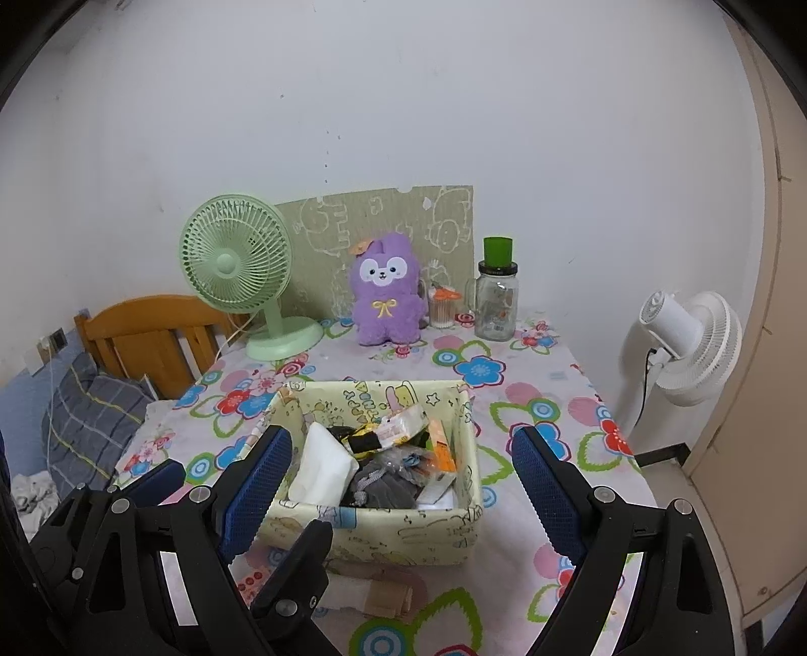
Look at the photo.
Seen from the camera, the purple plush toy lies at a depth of 0.561 m.
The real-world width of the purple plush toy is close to 0.130 m.
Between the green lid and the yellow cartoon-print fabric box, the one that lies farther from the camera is the green lid.
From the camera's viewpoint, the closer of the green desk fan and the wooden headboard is the green desk fan.
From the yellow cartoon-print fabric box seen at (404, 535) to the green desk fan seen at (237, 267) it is 0.447 m.
